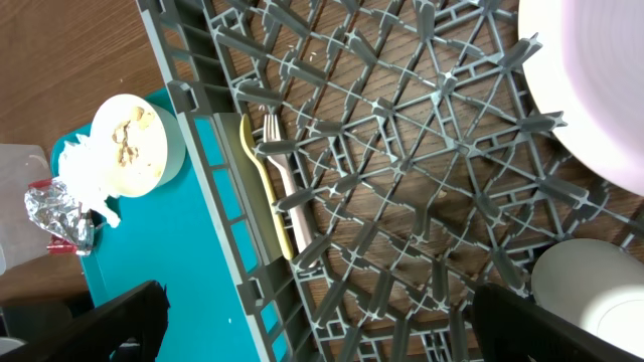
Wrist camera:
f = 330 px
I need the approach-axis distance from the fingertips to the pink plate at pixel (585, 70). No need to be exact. around 19 centimetres
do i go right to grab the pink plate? yes
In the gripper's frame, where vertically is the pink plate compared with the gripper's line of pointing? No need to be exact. 4 centimetres up
